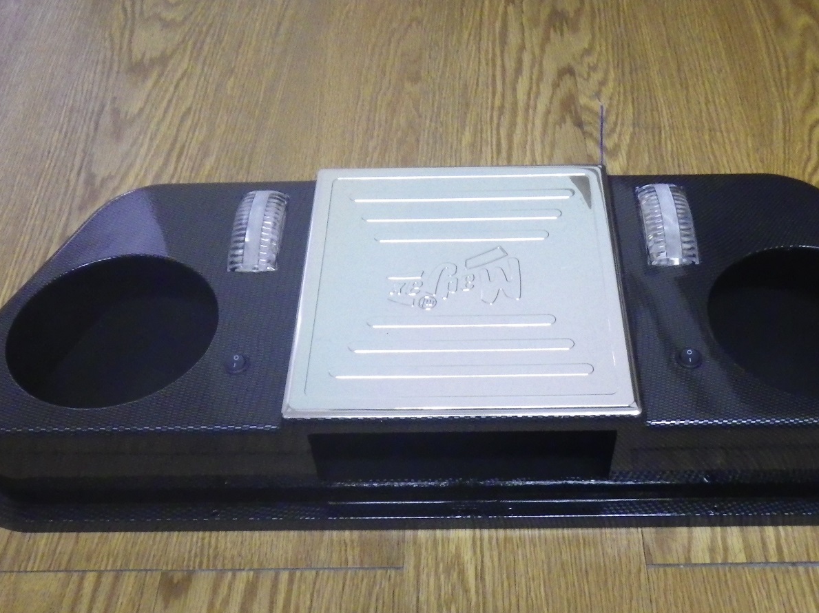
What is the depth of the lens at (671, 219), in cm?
63.3
